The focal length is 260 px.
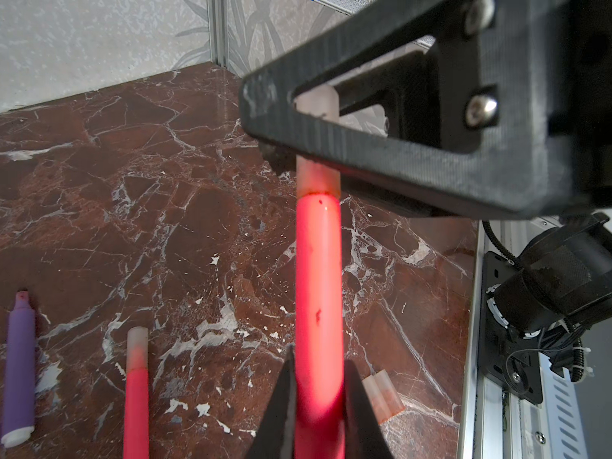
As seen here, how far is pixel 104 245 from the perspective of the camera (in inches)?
11.91

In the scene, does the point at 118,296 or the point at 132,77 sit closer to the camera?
the point at 118,296

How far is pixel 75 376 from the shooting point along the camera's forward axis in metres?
0.225

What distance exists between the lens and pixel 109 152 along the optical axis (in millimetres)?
393

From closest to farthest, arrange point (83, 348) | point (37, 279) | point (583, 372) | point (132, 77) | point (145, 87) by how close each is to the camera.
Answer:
point (83, 348) → point (37, 279) → point (583, 372) → point (145, 87) → point (132, 77)

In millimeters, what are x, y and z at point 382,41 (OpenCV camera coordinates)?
(21, -47, 67)

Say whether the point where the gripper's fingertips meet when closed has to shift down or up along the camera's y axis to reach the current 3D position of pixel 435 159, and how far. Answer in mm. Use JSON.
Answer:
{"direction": "up", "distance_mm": 67}

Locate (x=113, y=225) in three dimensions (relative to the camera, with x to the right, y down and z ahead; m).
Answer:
(-0.227, -0.004, 0.320)

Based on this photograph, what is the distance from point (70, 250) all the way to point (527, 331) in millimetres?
533

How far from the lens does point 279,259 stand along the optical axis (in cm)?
33.2

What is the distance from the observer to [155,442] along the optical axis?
207mm

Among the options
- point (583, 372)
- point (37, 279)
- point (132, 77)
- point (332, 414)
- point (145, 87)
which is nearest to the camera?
point (332, 414)

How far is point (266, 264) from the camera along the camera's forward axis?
32.3 cm

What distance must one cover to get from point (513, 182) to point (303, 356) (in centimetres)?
7.0

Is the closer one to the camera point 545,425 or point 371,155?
point 371,155

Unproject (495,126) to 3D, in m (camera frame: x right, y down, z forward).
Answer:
(0.047, -0.023, 0.060)

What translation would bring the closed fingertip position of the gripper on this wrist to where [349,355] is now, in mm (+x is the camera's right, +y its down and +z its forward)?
(41, 75, 179)

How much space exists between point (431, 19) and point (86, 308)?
0.332 metres

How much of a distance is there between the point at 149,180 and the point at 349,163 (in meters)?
0.383

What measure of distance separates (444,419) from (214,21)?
84.7cm

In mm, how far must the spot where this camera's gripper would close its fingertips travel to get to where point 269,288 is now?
216

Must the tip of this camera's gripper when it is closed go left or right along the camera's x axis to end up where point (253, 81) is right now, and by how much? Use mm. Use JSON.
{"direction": "left", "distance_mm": 20}

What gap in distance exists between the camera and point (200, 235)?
333 mm

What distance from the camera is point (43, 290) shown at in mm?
263

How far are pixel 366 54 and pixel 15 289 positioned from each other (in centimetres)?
35.8

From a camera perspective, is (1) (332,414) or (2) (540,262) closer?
(1) (332,414)

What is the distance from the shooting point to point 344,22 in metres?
0.068
